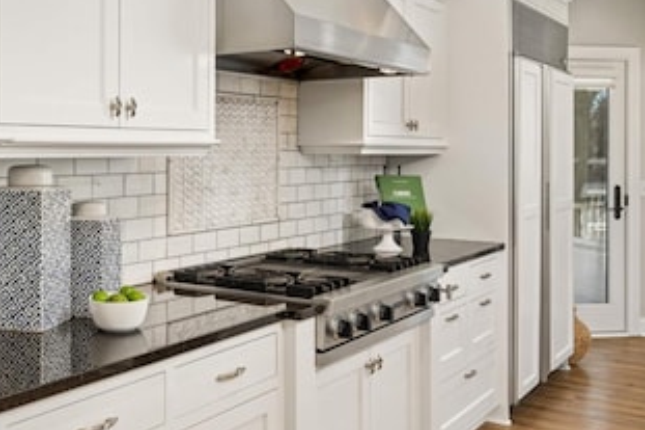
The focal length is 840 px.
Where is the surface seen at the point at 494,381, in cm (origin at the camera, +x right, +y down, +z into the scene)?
(87, 85, 461)

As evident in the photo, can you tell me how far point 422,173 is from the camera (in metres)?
4.81

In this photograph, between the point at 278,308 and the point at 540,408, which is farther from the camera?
the point at 540,408

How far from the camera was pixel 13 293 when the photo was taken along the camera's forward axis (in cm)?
224

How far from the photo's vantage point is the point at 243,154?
3.54m

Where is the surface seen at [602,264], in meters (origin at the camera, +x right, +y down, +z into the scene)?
(2.13, 0.37, 6.95)

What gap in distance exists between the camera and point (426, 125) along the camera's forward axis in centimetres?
447

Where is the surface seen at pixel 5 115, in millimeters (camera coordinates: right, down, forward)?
(-755, -235, 1916)

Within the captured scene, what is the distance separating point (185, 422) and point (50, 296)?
1.65 feet

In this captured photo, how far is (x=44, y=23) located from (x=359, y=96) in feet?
6.50

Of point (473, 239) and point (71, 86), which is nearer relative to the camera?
point (71, 86)

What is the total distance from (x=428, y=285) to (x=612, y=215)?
3.77 meters

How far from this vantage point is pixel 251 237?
363 cm

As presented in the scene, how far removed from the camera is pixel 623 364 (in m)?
6.11

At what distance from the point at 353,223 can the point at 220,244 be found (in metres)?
1.23

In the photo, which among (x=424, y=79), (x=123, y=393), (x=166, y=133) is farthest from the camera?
(x=424, y=79)

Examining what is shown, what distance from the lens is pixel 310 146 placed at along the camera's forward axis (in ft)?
12.9

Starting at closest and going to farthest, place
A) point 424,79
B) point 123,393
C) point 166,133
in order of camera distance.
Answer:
point 123,393
point 166,133
point 424,79

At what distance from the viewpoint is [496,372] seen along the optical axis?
4626mm

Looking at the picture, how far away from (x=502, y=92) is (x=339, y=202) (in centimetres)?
104

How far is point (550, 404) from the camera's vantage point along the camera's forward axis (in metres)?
5.08

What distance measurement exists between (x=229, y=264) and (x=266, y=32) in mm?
1070

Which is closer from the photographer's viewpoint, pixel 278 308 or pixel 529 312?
pixel 278 308
